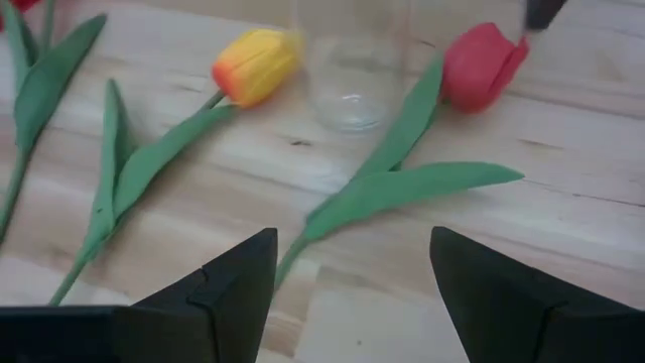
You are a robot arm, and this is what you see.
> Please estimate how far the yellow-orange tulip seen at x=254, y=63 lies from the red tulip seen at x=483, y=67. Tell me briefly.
Best guess: 10.7 centimetres.
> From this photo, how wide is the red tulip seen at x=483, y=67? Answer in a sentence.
I'd estimate 3.2 centimetres.
